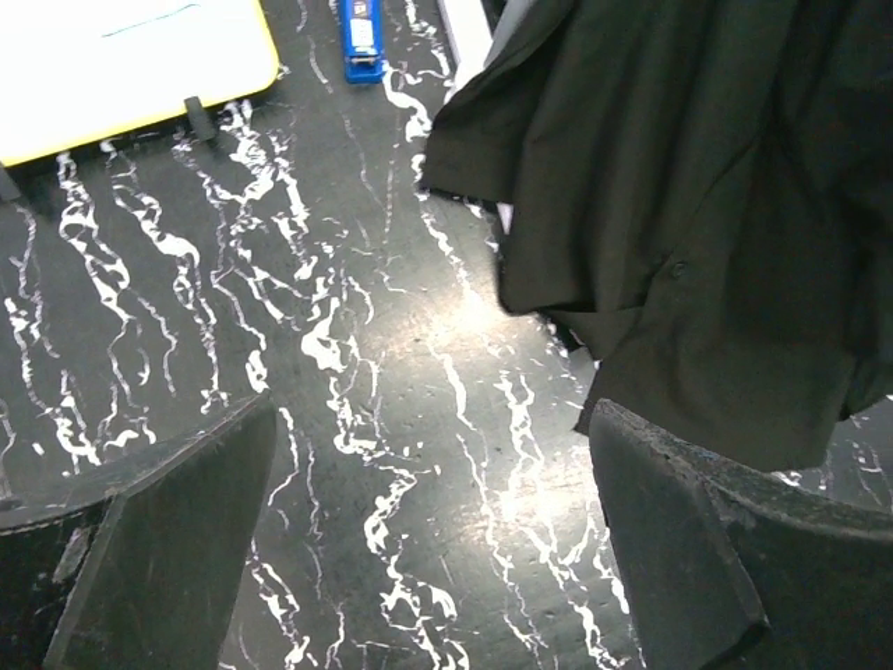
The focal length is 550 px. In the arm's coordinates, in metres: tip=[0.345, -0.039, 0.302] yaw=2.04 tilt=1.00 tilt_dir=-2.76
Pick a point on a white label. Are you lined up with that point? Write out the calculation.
White label: at (360, 27)
Spot straight below the gripper: (386, 407)
Offset right in the picture ≈ -0.026 m
Offset up in the picture ≈ 0.294 m
Picture right, in the arm's axes = (cos(yaw), sin(yaw)) = (cos(2.04), sin(2.04)) = (-0.452, 0.892)
Picture up, in the arm's axes = (-sin(yaw), cos(yaw)) = (-0.892, -0.452)
Move = offset right × picture right + offset up × picture up = -0.026 × (-0.452, 0.892) + 0.294 × (-0.892, -0.452) = (-0.250, -0.156) m
Target = tip + move = (0.345, -0.039) + (-0.250, -0.156) = (0.095, -0.195) m
Length of the move = √((-0.250)² + (-0.156)²) = 0.295 m
Lined up (within 0.02 m)? 0.295 ≥ 0.02, so no
